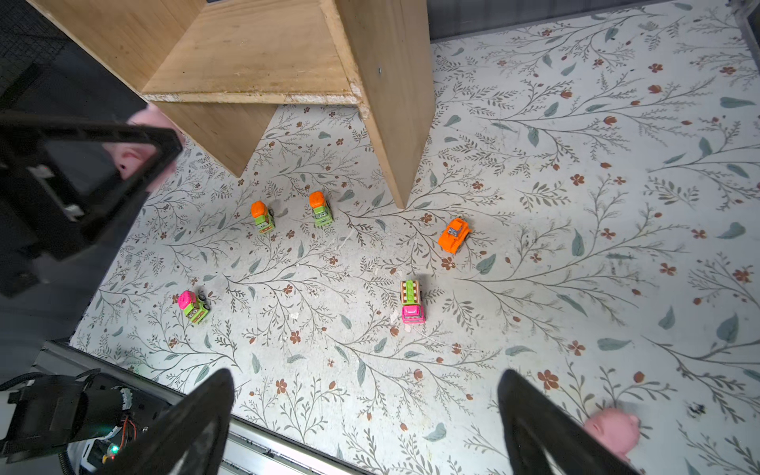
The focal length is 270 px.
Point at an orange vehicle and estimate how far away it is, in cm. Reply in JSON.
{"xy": [452, 238], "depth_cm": 36.6}
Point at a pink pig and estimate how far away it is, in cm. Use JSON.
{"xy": [610, 426], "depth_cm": 24.9}
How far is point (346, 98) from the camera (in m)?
0.261
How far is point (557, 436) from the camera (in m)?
0.068
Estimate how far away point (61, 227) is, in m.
0.131
